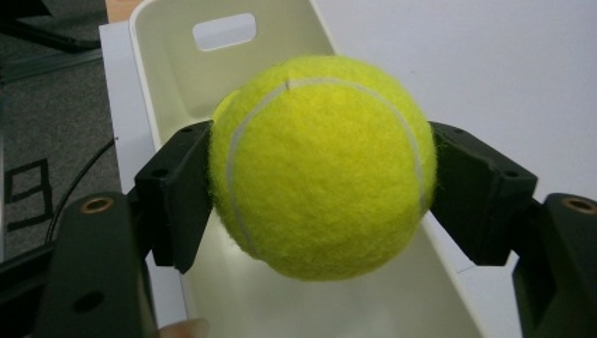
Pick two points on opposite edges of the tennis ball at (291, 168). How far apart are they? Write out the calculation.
Real span: about 6.7 cm
Endpoints: (210, 168), (435, 168)
Apparent span = 435 - 210 = 225 px
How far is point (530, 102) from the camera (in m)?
0.262
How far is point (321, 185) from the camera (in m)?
0.078
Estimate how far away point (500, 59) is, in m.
0.281
